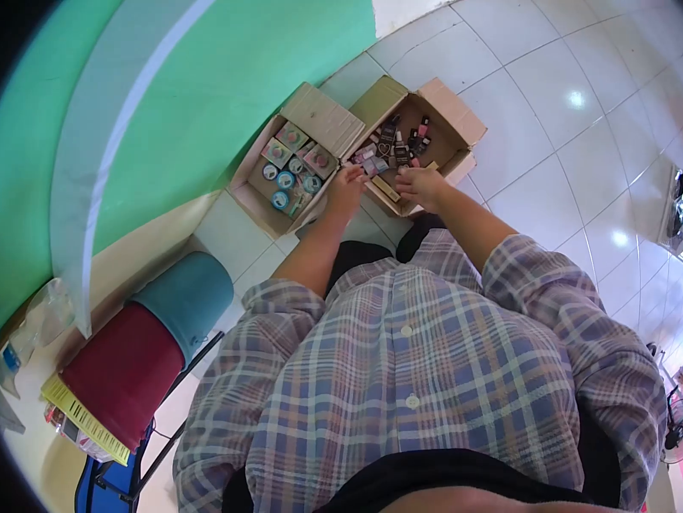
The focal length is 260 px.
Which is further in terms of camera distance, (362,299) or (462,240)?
(462,240)

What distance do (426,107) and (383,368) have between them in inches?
25.17

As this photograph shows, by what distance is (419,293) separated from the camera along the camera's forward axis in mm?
290

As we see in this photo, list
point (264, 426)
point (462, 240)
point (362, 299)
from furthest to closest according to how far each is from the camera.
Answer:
point (462, 240) > point (362, 299) > point (264, 426)

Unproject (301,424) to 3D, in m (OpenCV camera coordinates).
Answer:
(-0.035, 0.130, 0.174)

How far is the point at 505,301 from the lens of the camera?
0.931 feet

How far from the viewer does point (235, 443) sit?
0.511 feet

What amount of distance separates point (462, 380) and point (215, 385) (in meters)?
0.235

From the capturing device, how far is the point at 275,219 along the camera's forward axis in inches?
30.91

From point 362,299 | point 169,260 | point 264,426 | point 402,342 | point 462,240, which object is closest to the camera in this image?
point 264,426

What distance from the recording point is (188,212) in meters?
0.695

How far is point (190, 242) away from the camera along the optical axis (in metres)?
0.910

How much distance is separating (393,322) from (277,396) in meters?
0.142

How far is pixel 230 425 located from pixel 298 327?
16.0 centimetres

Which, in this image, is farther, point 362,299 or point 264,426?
point 362,299

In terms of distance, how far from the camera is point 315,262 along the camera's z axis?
0.430 metres

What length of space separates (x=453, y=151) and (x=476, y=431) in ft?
2.222

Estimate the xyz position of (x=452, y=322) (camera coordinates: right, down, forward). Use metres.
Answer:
(0.102, 0.061, 0.223)

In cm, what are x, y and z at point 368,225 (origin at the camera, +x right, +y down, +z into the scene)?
(7.6, -9.0, 75.5)

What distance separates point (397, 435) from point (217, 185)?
0.754 meters

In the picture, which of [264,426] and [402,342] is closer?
[264,426]

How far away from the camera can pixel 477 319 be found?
0.670 ft

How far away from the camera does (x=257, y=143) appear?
0.633 m
